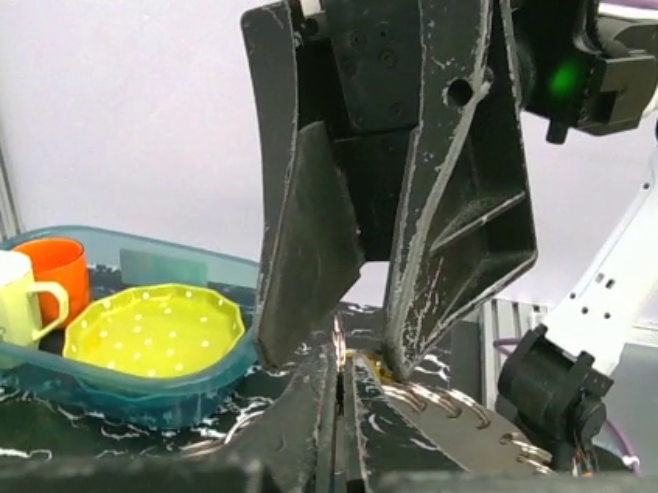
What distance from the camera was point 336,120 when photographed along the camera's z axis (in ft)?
0.728

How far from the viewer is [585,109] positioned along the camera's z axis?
28.1 centimetres

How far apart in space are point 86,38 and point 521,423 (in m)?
0.702

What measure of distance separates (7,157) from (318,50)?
2.752ft

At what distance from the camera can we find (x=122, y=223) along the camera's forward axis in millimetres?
917

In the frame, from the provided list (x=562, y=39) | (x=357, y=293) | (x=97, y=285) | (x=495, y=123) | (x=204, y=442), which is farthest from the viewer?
(x=357, y=293)

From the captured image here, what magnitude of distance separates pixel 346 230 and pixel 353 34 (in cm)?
6.7

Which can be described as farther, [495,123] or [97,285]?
[97,285]

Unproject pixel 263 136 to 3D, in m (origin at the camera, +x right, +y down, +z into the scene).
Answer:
(-0.022, -0.037, 0.209)

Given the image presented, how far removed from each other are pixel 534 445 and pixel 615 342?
12.2cm

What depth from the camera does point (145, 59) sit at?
2.634ft

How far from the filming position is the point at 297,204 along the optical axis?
7.73 inches

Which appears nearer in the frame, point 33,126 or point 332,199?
point 332,199

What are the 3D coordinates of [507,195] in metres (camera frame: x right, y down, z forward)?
(0.059, -0.017, 0.199)

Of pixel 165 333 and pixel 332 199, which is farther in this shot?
pixel 165 333

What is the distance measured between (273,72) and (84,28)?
2.282 feet

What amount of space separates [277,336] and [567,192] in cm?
68.7

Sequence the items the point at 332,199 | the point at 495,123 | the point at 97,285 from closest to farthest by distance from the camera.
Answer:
the point at 495,123, the point at 332,199, the point at 97,285

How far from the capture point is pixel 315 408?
10.7 cm

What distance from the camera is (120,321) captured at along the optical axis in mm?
717

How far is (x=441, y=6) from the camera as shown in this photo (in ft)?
0.584

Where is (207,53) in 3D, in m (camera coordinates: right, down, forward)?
(-0.151, -0.240, 0.784)

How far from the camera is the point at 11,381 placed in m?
0.648
